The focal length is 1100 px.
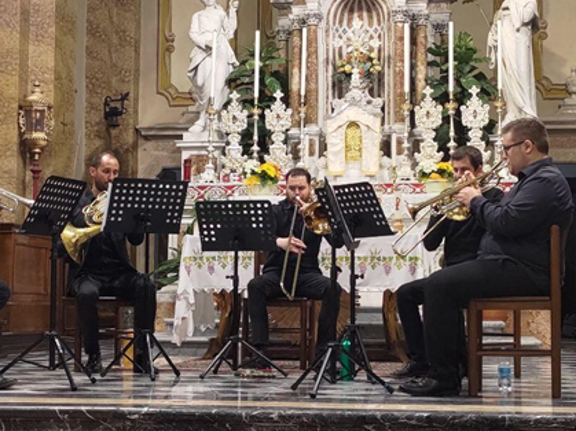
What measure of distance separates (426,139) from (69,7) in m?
4.75

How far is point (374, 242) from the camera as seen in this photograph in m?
8.52

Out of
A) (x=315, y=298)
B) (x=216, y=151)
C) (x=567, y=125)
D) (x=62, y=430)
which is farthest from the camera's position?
(x=567, y=125)

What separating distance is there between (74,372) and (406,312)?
2216 millimetres

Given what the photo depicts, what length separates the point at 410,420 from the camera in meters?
4.67

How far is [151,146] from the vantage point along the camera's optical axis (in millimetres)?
14726

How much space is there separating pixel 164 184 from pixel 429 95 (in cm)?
519

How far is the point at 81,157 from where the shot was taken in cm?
1410

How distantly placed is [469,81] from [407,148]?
1.36m

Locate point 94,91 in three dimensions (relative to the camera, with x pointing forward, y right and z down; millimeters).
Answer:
(14332, -2521, -1618)

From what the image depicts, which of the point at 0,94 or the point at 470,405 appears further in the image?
the point at 0,94

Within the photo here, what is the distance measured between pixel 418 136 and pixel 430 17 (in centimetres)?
162

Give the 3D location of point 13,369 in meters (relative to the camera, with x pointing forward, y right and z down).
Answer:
(7.39, -1.84, 1.03)

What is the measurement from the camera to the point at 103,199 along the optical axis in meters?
6.46

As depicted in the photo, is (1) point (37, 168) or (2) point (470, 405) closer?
(2) point (470, 405)

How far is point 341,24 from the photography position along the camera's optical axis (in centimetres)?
1190

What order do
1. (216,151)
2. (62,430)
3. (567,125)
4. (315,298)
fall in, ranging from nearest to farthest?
(62,430) < (315,298) < (216,151) < (567,125)

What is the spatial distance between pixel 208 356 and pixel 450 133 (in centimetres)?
433

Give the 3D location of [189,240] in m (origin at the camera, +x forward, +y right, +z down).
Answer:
(8.57, -0.77, 0.20)

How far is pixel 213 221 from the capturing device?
6362mm

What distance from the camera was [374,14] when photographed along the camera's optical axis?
1185cm

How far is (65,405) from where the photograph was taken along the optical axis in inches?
197
